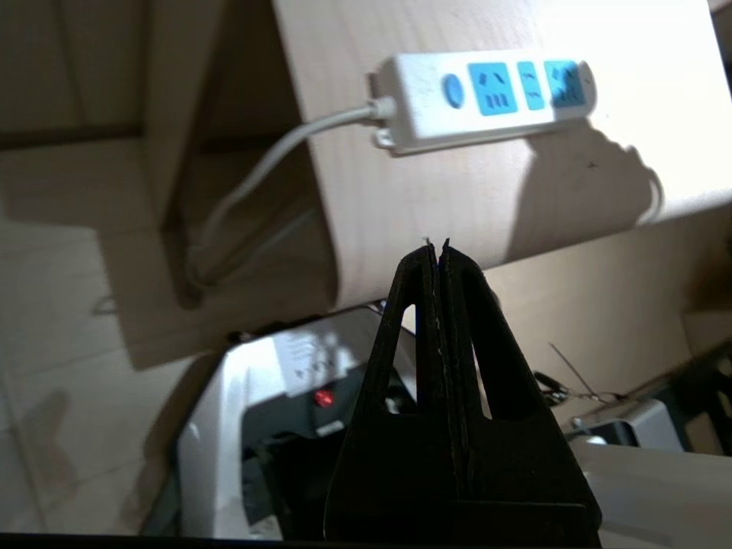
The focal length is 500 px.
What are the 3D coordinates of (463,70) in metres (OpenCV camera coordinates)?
(0.064, -0.135, 0.324)

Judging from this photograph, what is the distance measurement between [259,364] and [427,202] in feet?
1.776

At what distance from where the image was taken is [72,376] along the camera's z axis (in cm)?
86.6

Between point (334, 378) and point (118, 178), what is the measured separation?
20.59 inches

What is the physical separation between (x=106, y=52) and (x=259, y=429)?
542mm

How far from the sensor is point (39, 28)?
49.6 cm

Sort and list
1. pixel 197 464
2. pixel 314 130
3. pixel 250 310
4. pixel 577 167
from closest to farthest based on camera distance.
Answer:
pixel 314 130 → pixel 577 167 → pixel 197 464 → pixel 250 310

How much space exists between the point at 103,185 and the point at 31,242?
0.146m

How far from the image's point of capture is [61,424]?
2.793ft

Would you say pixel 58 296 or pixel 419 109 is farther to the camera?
pixel 58 296

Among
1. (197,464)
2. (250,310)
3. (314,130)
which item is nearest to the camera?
(314,130)

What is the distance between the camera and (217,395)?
0.719 m

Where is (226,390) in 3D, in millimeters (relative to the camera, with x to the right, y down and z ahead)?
(-204, 171, 727)

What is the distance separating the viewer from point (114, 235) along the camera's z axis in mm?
889

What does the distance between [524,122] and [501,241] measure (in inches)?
3.37

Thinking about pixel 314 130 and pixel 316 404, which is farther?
pixel 316 404

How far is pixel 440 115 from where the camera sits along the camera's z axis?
305 millimetres

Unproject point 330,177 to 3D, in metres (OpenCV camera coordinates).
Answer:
(-0.020, -0.056, 0.287)

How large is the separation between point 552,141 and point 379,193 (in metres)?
0.168

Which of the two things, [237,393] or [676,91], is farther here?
[237,393]

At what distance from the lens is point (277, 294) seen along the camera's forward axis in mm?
979

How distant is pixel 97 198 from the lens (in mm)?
874

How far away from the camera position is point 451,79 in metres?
0.315
